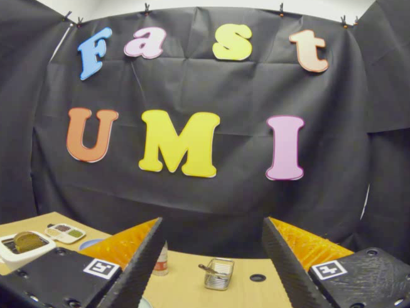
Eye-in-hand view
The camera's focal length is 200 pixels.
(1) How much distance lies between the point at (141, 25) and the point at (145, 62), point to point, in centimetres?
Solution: 34.0
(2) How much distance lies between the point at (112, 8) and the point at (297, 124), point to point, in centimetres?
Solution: 168.3
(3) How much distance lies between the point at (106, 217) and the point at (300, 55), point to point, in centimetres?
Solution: 135.8
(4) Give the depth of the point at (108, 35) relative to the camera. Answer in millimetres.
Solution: 936
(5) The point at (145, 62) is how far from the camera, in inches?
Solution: 35.9
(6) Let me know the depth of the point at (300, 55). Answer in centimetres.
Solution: 78.5
